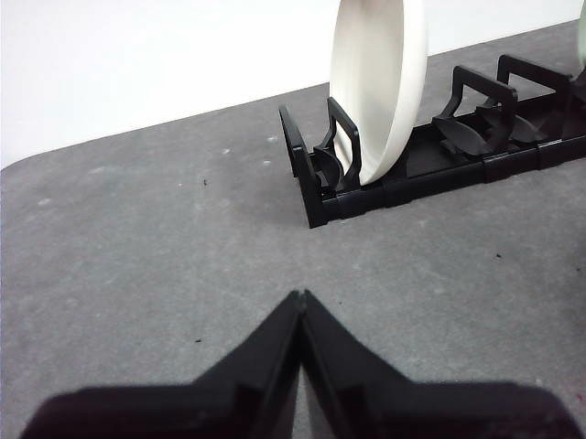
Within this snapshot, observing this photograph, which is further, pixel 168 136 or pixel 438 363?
pixel 168 136

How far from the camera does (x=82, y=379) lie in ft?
0.91

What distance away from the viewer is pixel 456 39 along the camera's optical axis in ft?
2.39

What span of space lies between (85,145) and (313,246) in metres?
0.53

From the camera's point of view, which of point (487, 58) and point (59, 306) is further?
point (487, 58)

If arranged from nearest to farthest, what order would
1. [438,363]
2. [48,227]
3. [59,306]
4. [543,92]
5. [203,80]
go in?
[438,363] < [59,306] < [48,227] < [543,92] < [203,80]

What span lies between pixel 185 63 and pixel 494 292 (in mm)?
597

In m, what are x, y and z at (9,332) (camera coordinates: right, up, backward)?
(-0.232, -0.090, -0.333)

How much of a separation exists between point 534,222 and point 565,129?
155mm

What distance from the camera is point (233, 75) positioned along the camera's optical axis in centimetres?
70.2

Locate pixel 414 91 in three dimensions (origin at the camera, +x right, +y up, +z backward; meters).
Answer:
(0.078, 0.088, -0.285)

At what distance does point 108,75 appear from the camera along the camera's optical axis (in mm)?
672

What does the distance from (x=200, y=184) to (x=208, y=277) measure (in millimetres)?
180

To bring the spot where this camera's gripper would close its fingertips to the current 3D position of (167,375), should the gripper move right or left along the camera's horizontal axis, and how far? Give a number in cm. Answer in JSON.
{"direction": "left", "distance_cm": 8.6}

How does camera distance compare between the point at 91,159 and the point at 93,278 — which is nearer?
the point at 93,278

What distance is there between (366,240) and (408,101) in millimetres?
115

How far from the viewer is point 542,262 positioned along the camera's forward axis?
0.933 ft

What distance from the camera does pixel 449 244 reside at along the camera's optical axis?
1.043 feet

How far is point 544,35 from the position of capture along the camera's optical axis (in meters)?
0.70

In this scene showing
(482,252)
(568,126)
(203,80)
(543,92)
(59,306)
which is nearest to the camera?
(482,252)

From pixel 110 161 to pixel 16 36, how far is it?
0.24 meters

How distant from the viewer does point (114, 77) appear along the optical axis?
2.214 ft

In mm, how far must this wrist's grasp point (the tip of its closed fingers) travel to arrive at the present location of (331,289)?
182

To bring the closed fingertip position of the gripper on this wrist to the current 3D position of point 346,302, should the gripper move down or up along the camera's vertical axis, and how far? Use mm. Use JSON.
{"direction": "down", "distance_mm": 28}

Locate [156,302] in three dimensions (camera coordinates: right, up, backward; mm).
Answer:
(-113, -65, -328)

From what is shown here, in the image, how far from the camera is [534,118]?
0.45 meters

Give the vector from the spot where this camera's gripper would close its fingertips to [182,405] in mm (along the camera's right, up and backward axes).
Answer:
(-16, 6, 70)
